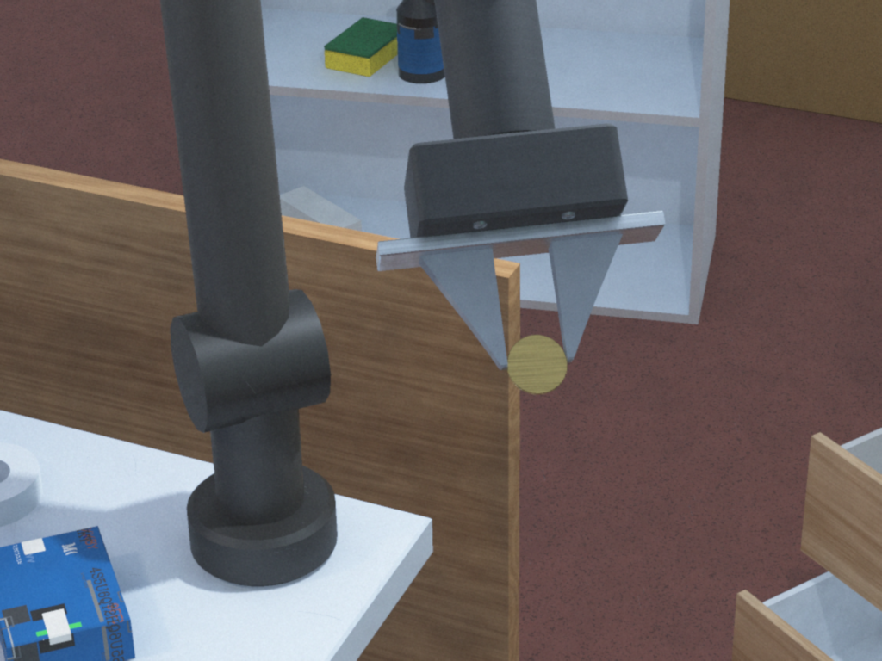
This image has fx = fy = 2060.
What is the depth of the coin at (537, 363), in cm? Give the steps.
Real size ≈ 2.3 cm
Opposite edges: (537, 335), (537, 394)
Size in pixels = 394 − 335 = 59 px
Distance from the camera = focal length × real size ÷ size in pixels = 2060 × 2.3 ÷ 59 = 80.3 cm
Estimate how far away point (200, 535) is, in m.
1.231
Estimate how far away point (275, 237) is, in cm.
115.2
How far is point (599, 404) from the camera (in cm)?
274.2
